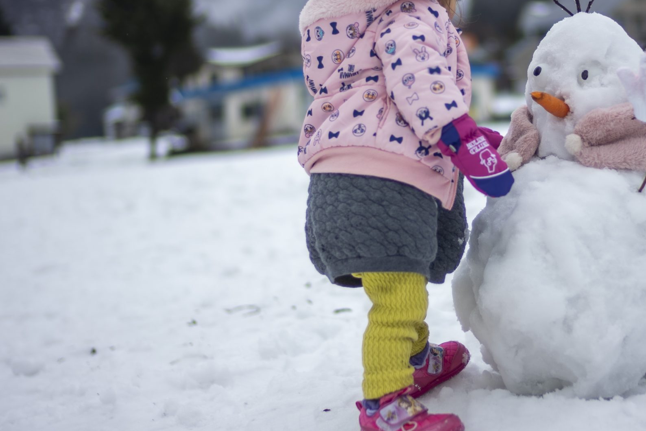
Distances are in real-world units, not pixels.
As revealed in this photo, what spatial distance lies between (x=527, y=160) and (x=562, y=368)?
2.22 feet

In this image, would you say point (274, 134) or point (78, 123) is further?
point (78, 123)

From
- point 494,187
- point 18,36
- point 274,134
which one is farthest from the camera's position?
point 18,36

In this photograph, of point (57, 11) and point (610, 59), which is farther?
point (57, 11)

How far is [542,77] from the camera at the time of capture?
2013 millimetres

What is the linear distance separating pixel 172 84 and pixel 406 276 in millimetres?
22826

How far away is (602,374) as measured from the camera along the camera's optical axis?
1681 millimetres

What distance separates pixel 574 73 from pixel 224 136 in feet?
87.8

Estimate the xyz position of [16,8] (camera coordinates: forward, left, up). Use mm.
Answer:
(66598, 29193, 19904)

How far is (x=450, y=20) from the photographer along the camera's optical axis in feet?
6.61

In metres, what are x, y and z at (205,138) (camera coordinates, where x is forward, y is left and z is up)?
(27.56, 4.72, 3.14)

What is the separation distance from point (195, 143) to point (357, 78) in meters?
21.9

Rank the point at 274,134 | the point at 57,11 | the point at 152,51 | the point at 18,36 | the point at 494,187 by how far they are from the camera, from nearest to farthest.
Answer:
1. the point at 494,187
2. the point at 152,51
3. the point at 274,134
4. the point at 18,36
5. the point at 57,11

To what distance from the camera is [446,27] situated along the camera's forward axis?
1.90 meters

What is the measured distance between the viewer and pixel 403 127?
1.82 meters

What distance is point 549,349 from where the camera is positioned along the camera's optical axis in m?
1.73

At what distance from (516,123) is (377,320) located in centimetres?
82

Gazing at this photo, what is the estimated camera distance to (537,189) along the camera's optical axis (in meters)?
1.87

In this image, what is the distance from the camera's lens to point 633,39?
200 cm

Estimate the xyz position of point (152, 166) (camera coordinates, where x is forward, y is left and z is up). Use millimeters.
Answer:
(16648, 4120, 1208)

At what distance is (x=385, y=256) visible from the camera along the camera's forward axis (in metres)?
1.82

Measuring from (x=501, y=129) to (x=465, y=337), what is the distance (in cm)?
895
